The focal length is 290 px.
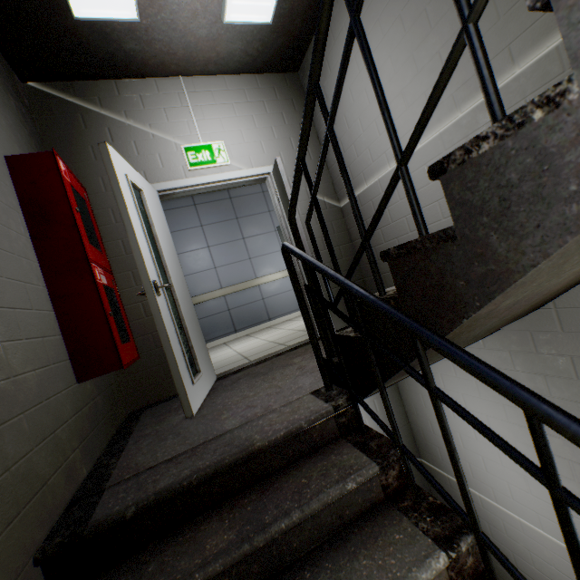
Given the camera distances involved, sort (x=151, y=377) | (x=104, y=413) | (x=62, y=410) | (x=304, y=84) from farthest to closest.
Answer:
(x=304, y=84) > (x=151, y=377) > (x=104, y=413) > (x=62, y=410)

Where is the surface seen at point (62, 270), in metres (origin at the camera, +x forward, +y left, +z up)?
(1.97, 1.54, 0.13)

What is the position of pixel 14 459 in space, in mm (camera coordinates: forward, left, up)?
(1159, 1103, -679)

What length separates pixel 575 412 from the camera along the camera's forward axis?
202cm

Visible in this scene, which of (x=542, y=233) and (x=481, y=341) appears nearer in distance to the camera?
(x=542, y=233)

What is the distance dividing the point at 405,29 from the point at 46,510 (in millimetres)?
3775

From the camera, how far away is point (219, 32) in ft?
9.59

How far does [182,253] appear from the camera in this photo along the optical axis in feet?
20.4

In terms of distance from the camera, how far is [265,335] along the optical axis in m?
5.26

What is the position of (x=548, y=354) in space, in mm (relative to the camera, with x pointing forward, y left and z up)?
(2061, -1838, -460)

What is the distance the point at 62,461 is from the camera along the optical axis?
1.49 metres

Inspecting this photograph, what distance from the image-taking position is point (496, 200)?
26.2 inches

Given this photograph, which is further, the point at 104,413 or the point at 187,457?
the point at 104,413

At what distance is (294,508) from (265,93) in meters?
4.16

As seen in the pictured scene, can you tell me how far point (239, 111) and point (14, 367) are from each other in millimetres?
3374

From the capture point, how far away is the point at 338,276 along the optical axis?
4.20 feet

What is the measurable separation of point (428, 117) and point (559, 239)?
469 millimetres

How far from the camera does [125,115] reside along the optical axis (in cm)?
307

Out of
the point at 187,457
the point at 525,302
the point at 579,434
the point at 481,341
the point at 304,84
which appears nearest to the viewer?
the point at 579,434

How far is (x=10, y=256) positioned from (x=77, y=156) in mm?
1805

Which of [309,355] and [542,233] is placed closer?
[542,233]

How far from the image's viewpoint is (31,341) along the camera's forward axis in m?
1.55

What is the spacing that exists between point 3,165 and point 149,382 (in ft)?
6.77
